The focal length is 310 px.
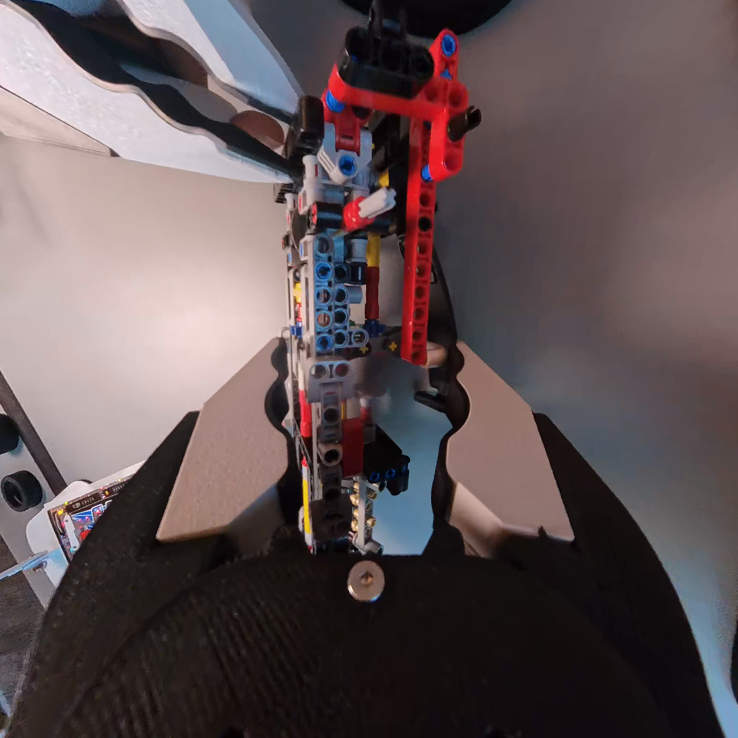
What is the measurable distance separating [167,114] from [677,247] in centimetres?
21.3

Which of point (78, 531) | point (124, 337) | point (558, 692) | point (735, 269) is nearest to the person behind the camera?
point (558, 692)

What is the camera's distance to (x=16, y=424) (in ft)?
1.087

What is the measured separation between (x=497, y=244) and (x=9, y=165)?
1.318 ft

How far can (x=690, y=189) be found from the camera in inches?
5.46

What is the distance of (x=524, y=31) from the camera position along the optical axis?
14.6cm

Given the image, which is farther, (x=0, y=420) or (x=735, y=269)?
(x=0, y=420)

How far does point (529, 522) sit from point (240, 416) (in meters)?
0.076

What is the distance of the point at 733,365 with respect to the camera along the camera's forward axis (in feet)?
0.475

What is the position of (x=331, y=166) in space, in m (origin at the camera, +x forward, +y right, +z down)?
(0.096, -0.012, -0.063)

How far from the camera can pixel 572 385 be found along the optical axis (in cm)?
16.7

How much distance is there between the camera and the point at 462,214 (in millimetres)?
168

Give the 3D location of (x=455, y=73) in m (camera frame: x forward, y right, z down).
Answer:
(0.101, 0.028, -0.096)

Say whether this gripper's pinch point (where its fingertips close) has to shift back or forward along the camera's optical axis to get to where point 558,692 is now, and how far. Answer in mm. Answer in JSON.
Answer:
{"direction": "back", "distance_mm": 113}

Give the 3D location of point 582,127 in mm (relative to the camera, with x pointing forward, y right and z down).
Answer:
(146, 101, -114)

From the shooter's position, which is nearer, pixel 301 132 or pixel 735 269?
pixel 301 132

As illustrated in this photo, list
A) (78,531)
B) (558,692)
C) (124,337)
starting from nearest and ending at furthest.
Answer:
1. (558,692)
2. (124,337)
3. (78,531)

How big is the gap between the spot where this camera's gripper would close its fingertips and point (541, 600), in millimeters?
119

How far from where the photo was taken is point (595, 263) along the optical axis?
15.4 cm

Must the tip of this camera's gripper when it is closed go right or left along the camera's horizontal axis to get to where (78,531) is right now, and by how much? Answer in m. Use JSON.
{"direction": "left", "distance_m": 0.293}

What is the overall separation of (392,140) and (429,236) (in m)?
0.036

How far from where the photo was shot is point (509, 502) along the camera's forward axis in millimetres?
66

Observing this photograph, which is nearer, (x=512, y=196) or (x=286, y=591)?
(x=286, y=591)

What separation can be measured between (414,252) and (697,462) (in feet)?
0.589

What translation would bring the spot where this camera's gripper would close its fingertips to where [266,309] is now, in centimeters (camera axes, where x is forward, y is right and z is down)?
(6.3, -7.2, -2.7)

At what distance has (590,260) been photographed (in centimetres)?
15.4

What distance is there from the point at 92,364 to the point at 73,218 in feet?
0.401
